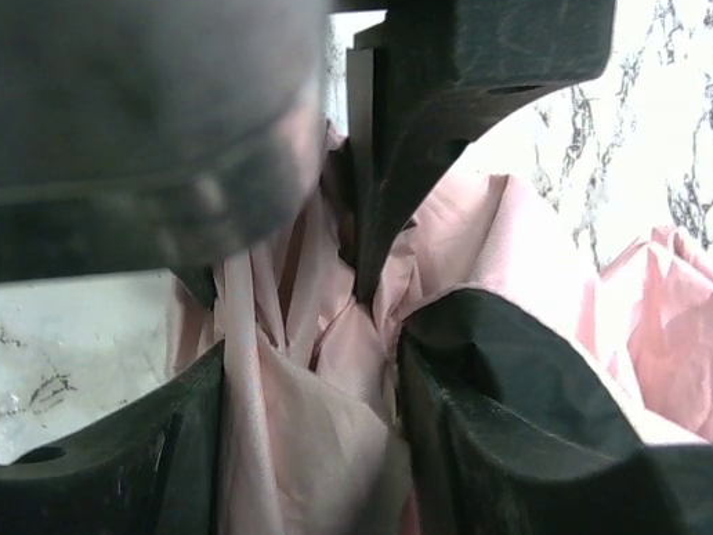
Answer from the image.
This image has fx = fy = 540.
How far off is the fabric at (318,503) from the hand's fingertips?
About 4.9 centimeters straight-line.
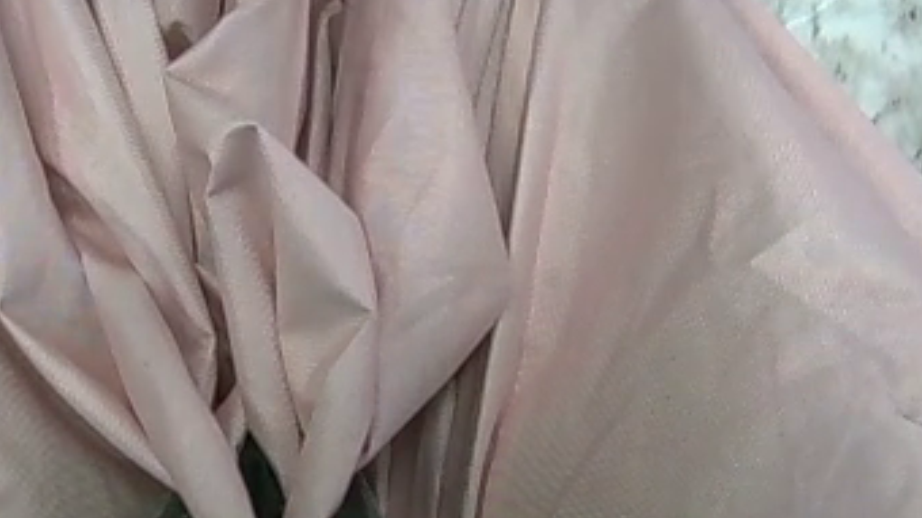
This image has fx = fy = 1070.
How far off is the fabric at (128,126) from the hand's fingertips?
About 5.6 centimeters straight-line.
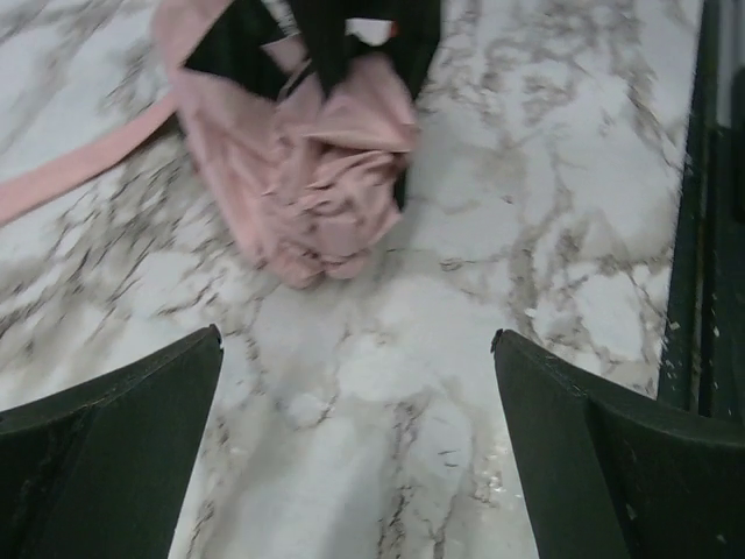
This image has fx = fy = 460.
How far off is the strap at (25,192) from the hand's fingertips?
About 24.4 centimeters straight-line.
